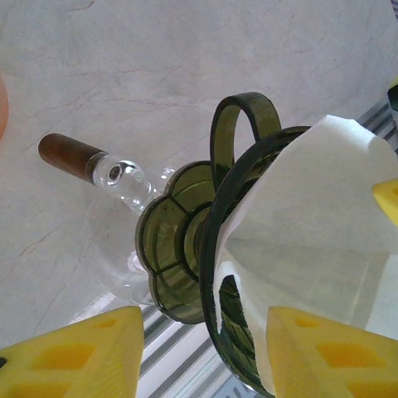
**if the hand moves 0.08 m straight ahead, does it still fall short of the white coffee filter at 315,224**
no

**if the hand moves 0.06 m straight ahead, does it still fall short of the green dripper at 178,249**
yes

**Operator question: is the white coffee filter at 315,224 to the gripper's left in this view?**
no

